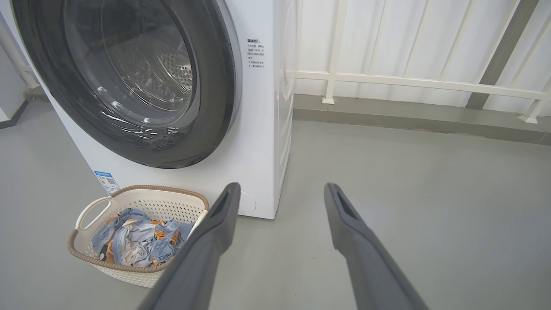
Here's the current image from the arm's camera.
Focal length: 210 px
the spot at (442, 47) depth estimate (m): 0.960
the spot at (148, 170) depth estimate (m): 0.582
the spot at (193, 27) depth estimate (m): 0.319
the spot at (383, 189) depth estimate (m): 0.738
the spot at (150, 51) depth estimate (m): 0.439
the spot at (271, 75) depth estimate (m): 0.374
